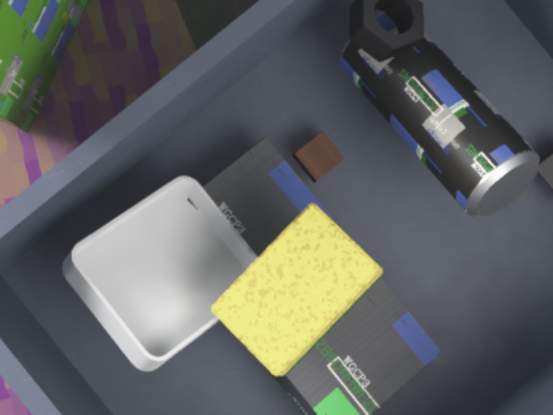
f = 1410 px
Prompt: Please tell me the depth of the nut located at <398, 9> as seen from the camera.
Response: 83.6 cm

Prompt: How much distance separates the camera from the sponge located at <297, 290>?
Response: 81.2 cm

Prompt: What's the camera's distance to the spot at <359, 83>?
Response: 86.2 cm

